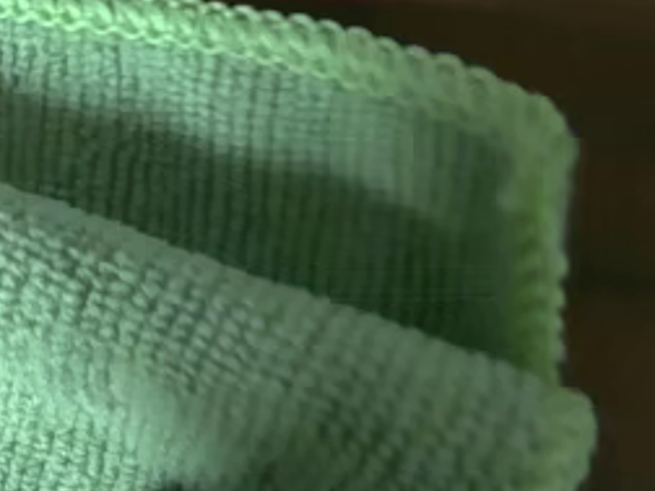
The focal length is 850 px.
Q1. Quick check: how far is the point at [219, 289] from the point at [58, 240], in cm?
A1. 1.7 cm

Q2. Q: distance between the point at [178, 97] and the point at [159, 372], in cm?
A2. 2.8 cm

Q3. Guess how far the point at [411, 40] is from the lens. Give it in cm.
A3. 8.3 cm

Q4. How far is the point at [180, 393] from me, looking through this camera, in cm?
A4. 8.1 cm

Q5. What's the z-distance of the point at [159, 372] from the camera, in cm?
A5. 8.1 cm

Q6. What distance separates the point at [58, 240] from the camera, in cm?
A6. 8.2 cm

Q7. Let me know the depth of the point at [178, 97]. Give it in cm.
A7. 8.5 cm

